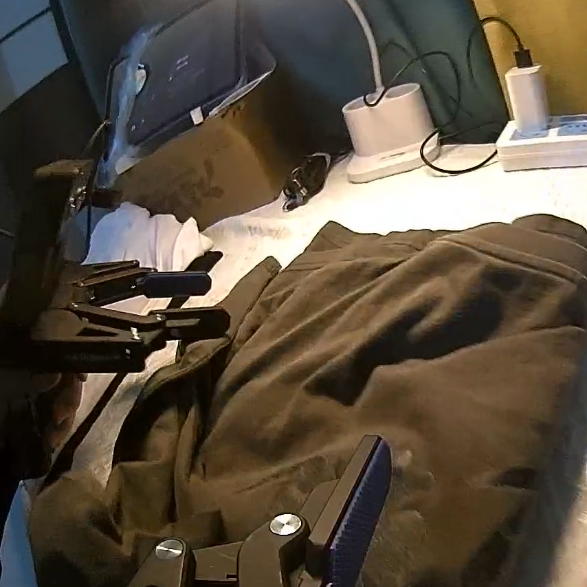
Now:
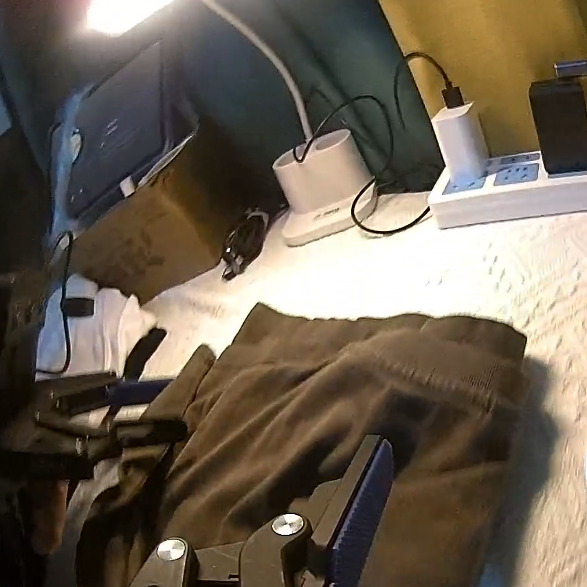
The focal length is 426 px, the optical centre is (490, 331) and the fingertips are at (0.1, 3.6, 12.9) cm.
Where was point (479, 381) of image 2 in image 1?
[565, 261]
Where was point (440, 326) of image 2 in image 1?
[527, 221]
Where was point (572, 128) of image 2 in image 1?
out of view
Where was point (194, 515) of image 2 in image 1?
[259, 392]
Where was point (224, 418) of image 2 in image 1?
[301, 306]
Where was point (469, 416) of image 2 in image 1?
[557, 285]
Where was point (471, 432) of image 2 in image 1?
[559, 299]
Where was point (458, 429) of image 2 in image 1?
[548, 295]
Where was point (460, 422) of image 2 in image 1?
[550, 290]
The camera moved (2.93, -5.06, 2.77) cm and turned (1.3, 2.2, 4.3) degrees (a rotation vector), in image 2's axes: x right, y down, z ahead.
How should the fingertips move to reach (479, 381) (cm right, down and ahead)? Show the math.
Same point in image 1: (565, 261)
Lens distortion: small
With the camera's turn undone = (565, 261) rotated by (-1.3, -2.2, -4.3) degrees = (543, 266)
Disparity in y = 266 - 381 = -115 px
Pixels from centre = 266 - 331 = -65 px
Depth = (focal length * move down - pixels from centre * move ahead) / disparity = (426 * (-5.06) - (-65) * 2.77) / (-115) = (-2155.56 - (-180.05)) / (-115) = -1975.51 / (-115) = 17.2 cm
Right of the camera = (x - centre x) * depth / focal length = (479 - 490) * 17.2 / 426 = -0.4 cm
Down from the camera = (y - centre y) * depth / focal length = (381 - 331) * 17.2 / 426 = 2.0 cm
From the fingertips = (right, down, depth) - fingertips = (-0.4, 2.0, 17.2) - (0.1, 3.6, 12.9) = (-0.5, -1.6, 4.3) cm
If I closed now, would that point be between the fingertips? no
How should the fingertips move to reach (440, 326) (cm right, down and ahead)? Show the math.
Same point in image 1: (527, 221)
Lens distortion: small
With the camera's turn undone = (527, 221) rotated by (-1.3, -2.2, -4.3) degrees = (503, 230)
Disparity in y = 230 - 326 = -96 px
Pixels from centre = 230 - 331 = -101 px
Depth = (focal length * move down - pixels from centre * move ahead) / disparity = (426 * (-5.06) - (-101) * 2.77) / (-96) = (-2155.56 - (-279.77)) / (-96) = -1875.79 / (-96) = 19.5 cm
Right of the camera = (x - centre x) * depth / focal length = (440 - 490) * 19.5 / 426 = -2.3 cm
Down from the camera = (y - centre y) * depth / focal length = (326 - 331) * 19.5 / 426 = -0.2 cm
From the fingertips = (right, down, depth) - fingertips = (-2.3, -0.2, 19.5) - (0.1, 3.6, 12.9) = (-2.4, -3.8, 6.6) cm
If I closed now, would that point be between the fingertips? no
